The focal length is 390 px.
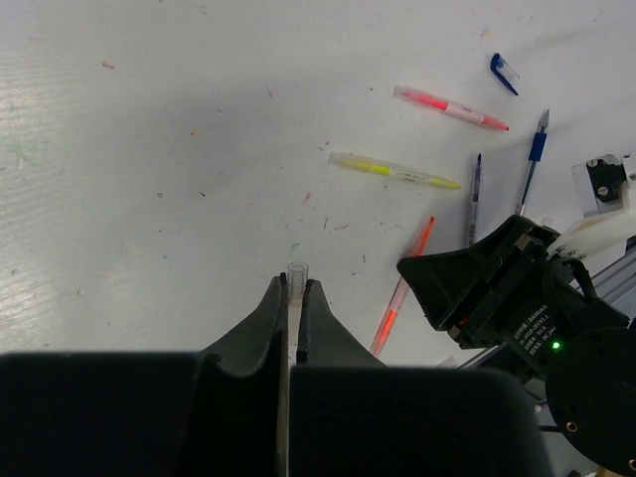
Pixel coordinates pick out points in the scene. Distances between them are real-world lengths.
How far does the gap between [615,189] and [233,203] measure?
239 mm

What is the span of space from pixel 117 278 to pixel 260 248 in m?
0.10

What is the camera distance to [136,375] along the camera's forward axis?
0.03m

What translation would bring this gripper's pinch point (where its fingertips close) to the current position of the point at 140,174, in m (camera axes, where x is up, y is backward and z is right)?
(0.058, -0.082, -0.099)

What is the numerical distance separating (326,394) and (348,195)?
0.923 feet

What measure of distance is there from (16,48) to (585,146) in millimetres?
541

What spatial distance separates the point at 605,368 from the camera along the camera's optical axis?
6.91 inches

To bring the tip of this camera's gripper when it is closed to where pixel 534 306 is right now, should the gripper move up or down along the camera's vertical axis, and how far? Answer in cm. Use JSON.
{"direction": "down", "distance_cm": 2.4}

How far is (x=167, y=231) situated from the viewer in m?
0.25

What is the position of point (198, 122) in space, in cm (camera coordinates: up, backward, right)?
(7.3, -24.0, -7.3)

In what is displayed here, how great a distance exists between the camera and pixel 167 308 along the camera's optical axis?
26.0 cm

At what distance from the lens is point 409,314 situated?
1.238 feet

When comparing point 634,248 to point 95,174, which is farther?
point 634,248

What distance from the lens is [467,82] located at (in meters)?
0.34

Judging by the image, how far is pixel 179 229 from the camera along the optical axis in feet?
0.82

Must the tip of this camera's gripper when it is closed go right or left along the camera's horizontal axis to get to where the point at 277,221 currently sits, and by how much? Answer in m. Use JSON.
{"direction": "left", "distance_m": 0.022}

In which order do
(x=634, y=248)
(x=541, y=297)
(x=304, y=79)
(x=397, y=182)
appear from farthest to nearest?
(x=634, y=248) → (x=397, y=182) → (x=304, y=79) → (x=541, y=297)

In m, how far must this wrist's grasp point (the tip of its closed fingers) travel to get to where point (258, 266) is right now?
0.14

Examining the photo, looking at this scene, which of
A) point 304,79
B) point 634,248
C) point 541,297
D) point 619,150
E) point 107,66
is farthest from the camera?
point 634,248

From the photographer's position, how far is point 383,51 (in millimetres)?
292

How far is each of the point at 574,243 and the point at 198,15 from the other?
27.3 cm

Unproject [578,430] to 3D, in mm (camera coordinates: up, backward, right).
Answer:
(-89, -180, 123)

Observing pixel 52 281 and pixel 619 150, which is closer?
pixel 52 281

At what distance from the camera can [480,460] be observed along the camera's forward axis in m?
0.03

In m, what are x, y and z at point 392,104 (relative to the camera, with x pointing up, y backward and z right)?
(0.108, -0.308, 0.060)

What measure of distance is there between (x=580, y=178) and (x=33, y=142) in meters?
0.32

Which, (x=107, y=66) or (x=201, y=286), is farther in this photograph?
(x=201, y=286)
